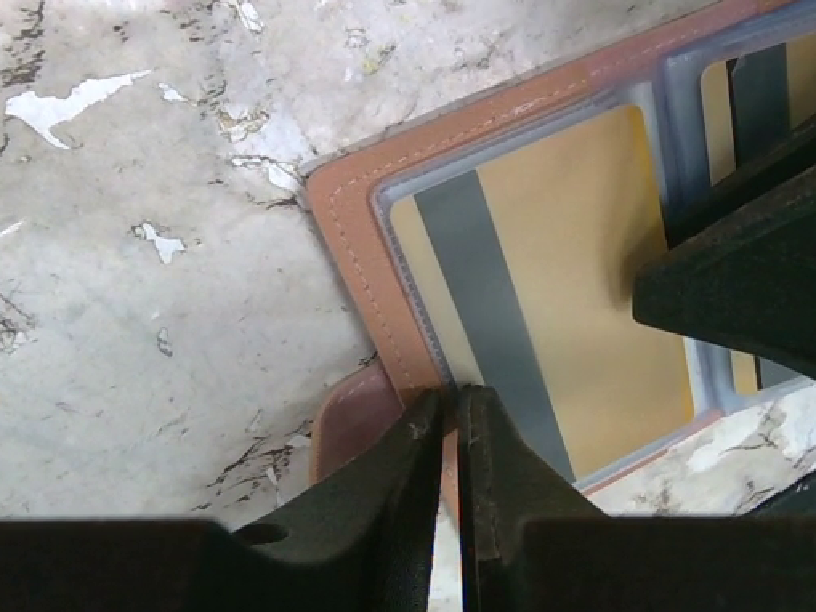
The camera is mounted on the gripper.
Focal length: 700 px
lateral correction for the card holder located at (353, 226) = 1.7 cm to the left
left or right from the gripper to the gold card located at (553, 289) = Right
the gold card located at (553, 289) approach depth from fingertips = 1.7 cm
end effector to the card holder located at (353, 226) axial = 1.5 cm
